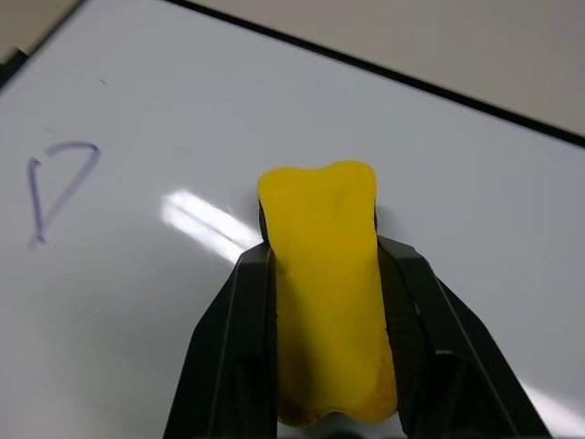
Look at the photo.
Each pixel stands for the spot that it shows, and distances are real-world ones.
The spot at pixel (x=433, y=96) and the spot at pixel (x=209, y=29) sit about 10.1cm from each other.
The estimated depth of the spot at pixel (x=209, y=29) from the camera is 16.1cm.
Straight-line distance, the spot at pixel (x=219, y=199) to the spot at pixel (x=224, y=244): 1.7cm.
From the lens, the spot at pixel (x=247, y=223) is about 12.8cm away.
